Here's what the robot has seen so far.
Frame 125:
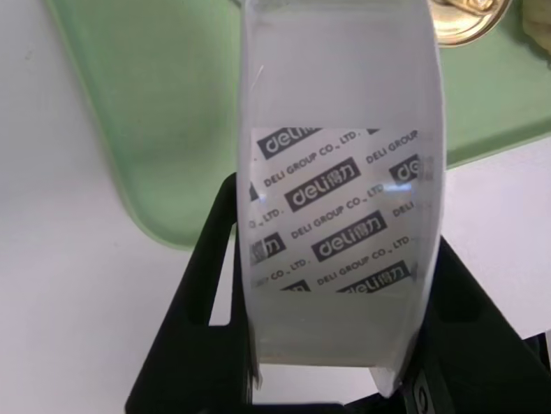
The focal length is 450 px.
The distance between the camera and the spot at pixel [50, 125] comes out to 9.3 inches.
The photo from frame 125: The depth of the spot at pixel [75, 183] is 9.6 inches.
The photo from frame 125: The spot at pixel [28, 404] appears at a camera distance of 10.8 inches.
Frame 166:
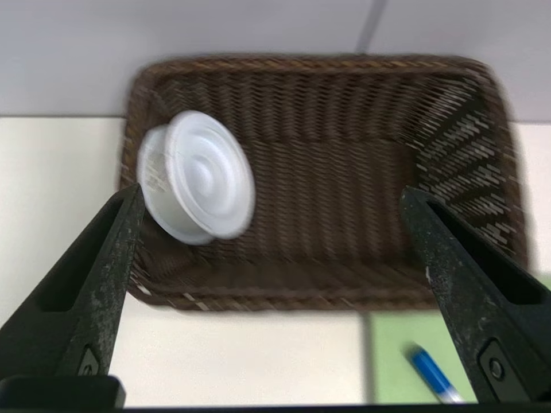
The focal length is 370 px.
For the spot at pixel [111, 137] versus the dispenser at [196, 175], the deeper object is the spot at pixel [111, 137].
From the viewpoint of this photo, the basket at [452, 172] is 13.7 inches away.
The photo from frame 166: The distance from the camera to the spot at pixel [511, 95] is 14.8 inches.
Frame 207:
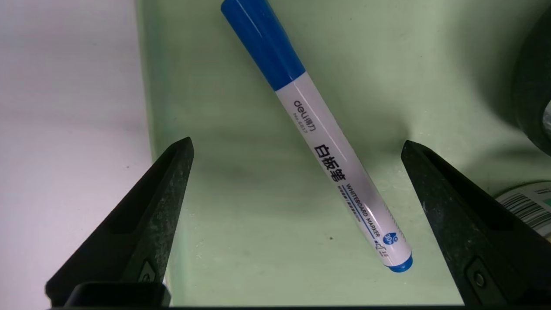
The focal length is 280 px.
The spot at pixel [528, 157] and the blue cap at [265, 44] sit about 5.1 inches from each other.
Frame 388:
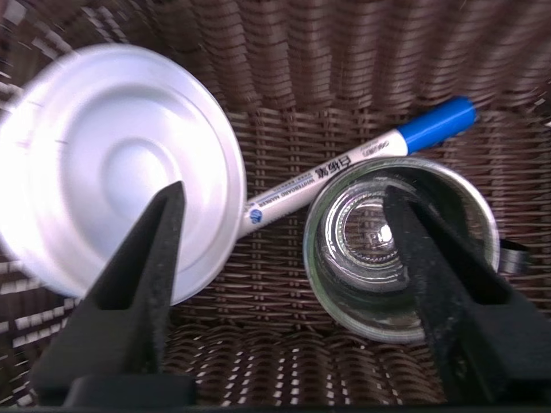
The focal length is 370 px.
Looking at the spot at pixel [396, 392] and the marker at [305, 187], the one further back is the marker at [305, 187].
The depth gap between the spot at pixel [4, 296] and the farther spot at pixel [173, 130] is 1.2 inches.
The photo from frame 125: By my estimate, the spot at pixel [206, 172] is 9.9 inches from the camera.
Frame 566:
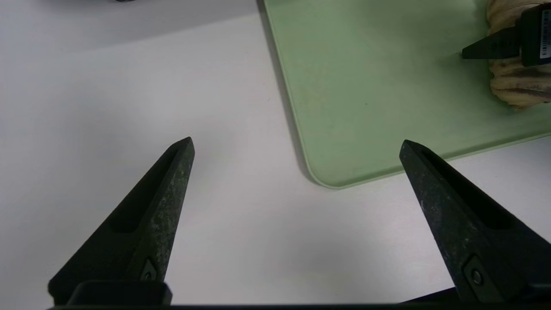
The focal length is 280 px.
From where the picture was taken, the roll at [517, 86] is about 11.7 inches away.
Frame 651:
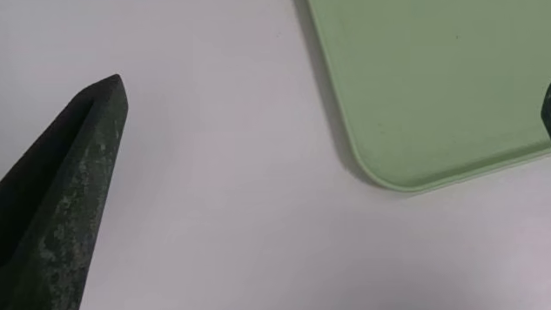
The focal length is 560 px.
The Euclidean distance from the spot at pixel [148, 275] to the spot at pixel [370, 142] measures 6.0 inches.
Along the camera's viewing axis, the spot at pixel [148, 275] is 13.1 inches out.
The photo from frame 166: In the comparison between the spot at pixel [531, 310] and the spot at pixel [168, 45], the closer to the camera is the spot at pixel [531, 310].
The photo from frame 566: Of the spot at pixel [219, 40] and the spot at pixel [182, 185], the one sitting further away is the spot at pixel [219, 40].
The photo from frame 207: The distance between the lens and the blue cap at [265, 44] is 4.2 inches.
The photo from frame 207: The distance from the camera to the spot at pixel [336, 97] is 5.0 inches.
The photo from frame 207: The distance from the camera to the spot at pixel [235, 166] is 5.6 inches.
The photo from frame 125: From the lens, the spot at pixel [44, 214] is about 9.7 inches away.
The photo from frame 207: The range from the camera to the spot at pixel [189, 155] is 4.7 inches.
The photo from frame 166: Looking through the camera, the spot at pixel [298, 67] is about 12.0 inches away.
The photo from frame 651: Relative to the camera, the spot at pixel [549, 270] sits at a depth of 13.4 inches.
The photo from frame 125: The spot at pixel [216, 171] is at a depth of 9.9 inches.
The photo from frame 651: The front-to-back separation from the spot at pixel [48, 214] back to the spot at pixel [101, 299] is 9.7 inches.
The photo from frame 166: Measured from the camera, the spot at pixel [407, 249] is 14.5 inches away.
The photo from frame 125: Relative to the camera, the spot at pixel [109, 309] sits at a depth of 10.4 inches.
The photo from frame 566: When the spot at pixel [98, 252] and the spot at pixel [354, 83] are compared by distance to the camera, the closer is the spot at pixel [98, 252].
